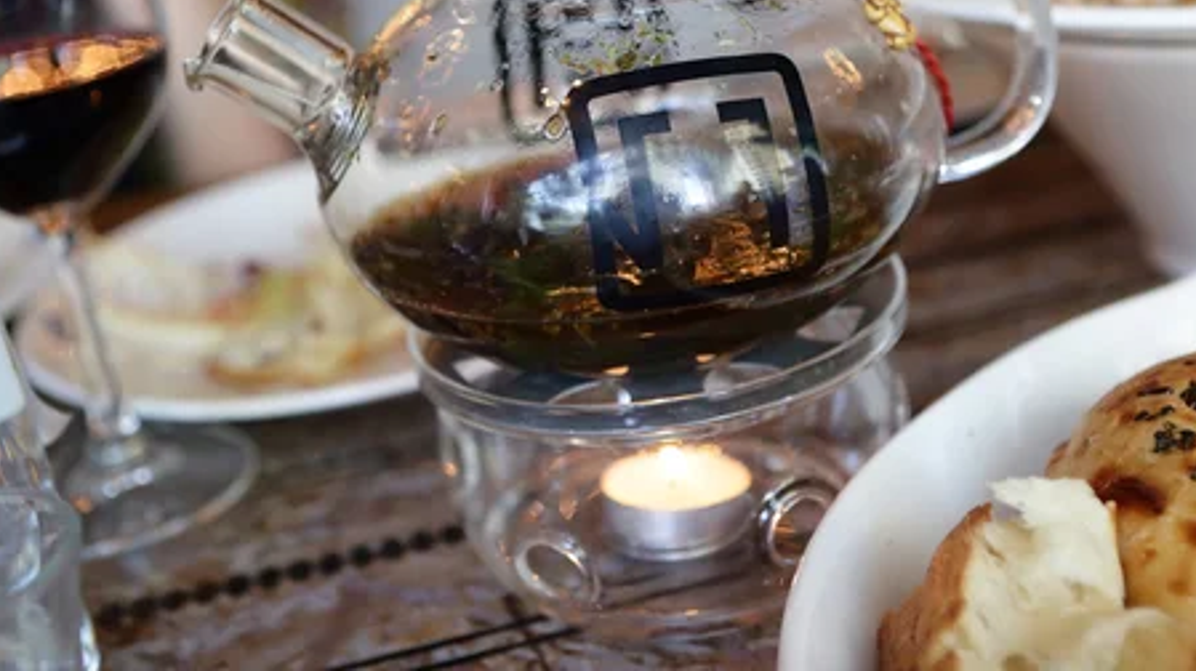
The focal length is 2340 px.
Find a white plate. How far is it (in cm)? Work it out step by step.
Pixel: (214, 238)
Edges: (38, 387), (320, 232)
Apparent size = √((320 - 38)² + (387 - 232)²) = 322 px
Real size ≈ 10.9 cm
Distance = focal length · real size / apparent size = 2340 · 10.9 / 322 = 79.2 cm
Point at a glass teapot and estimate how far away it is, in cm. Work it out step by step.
Pixel: (627, 107)
Edges: (195, 83), (1050, 83)
Apparent size = 1050 - 195 = 855 px
Real size ≈ 18.1 cm
Distance = focal length · real size / apparent size = 2340 · 18.1 / 855 = 49.5 cm
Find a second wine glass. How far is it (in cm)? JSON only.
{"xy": [25, 59], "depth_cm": 60.9}
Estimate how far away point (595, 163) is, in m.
0.479
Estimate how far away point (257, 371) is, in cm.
67.4
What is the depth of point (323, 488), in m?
0.609
